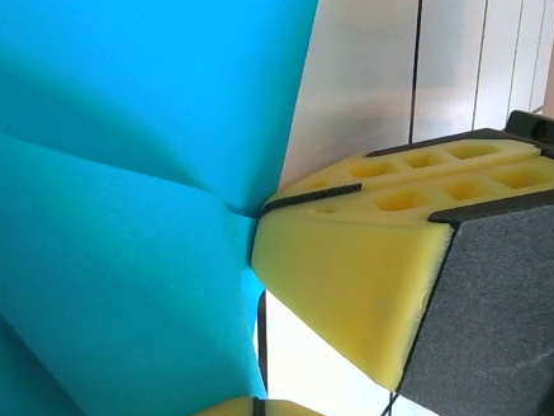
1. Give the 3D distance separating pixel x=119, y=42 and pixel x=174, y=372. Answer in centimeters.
5.4 centimeters
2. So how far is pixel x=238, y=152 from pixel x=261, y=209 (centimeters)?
1.5 centimeters
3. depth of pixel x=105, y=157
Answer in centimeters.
7.6 centimeters
